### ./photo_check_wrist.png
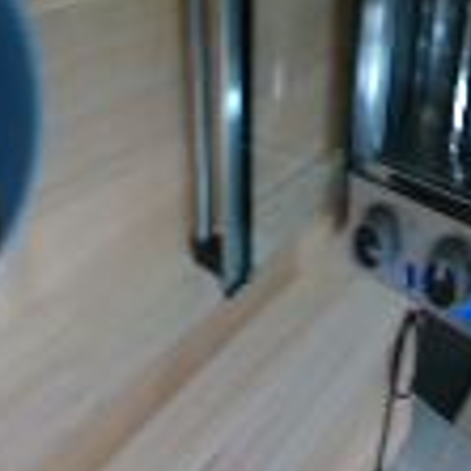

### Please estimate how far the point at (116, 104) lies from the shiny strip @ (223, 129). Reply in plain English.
Approximately 67 millimetres.

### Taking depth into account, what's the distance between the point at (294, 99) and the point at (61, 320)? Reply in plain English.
220 millimetres or so.

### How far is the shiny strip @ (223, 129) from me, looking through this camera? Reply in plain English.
It's 340 millimetres away.

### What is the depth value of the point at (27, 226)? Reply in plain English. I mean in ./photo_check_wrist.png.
Around 294 millimetres.

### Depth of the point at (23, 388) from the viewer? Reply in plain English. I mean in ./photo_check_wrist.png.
The depth is 318 millimetres.

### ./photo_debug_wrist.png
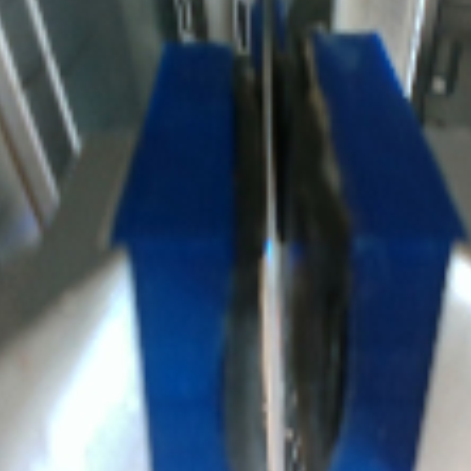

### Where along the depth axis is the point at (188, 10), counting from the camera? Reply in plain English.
Its depth is about 198 millimetres.

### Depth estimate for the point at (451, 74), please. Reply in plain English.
Close to 282 millimetres.

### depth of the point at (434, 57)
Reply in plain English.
Approximately 287 millimetres.

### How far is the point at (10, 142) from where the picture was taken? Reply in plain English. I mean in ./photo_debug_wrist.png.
It's about 130 millimetres away.

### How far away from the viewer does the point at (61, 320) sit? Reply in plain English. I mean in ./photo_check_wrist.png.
Its depth is about 326 millimetres.

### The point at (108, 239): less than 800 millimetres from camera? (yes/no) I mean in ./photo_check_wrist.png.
yes

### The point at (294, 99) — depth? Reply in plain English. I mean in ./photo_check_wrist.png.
The depth is 425 millimetres.

